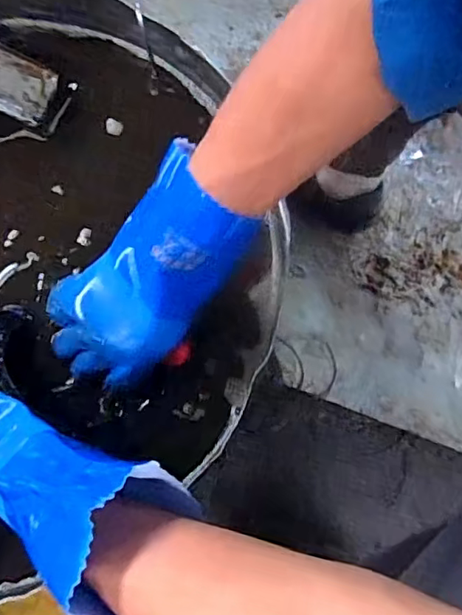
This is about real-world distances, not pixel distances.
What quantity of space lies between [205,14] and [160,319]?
2.603 feet

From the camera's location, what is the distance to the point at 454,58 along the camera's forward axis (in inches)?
9.49

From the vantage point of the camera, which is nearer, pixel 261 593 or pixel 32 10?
pixel 261 593

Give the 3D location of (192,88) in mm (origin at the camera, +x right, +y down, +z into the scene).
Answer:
(-40, -233, 561)

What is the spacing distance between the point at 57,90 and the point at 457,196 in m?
0.67

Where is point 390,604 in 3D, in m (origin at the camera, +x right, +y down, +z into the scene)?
(0.072, 0.133, 0.261)

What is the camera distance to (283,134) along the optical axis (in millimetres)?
307

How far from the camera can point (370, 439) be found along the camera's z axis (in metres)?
0.81

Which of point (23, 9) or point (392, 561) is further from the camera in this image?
point (23, 9)

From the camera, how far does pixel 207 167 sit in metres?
0.35

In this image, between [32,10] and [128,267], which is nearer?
[128,267]

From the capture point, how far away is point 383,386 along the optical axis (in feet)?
2.71

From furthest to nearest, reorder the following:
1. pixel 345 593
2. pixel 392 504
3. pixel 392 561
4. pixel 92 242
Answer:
pixel 392 504 → pixel 92 242 → pixel 392 561 → pixel 345 593

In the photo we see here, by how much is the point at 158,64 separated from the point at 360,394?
0.53m

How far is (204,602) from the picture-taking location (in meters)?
0.28

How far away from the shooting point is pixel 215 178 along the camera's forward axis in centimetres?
34.6

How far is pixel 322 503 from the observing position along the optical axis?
2.553ft

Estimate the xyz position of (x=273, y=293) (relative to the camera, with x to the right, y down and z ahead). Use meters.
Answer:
(0.040, -0.016, 0.519)

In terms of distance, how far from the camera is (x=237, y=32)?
0.98 metres

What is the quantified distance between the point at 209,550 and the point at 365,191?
0.61 m

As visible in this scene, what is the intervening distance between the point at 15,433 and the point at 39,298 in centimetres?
15.8

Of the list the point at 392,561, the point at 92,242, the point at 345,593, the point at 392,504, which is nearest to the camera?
the point at 345,593

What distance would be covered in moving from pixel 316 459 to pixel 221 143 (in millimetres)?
573
